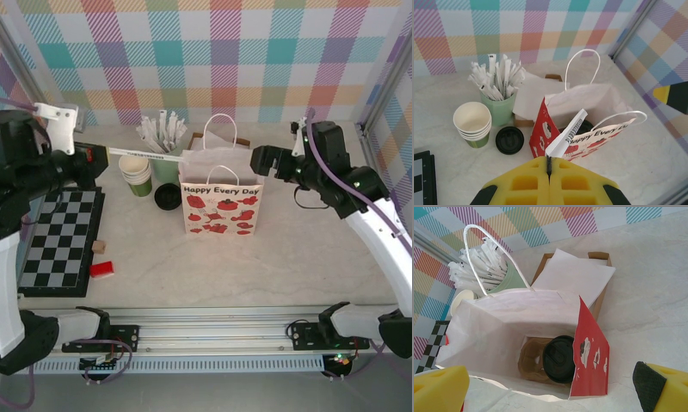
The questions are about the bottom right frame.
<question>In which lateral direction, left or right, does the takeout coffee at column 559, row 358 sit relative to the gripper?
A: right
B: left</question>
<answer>A</answer>
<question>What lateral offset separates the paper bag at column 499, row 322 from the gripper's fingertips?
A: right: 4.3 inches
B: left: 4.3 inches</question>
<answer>B</answer>
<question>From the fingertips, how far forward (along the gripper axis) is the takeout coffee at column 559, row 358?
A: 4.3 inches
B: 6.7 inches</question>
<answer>B</answer>
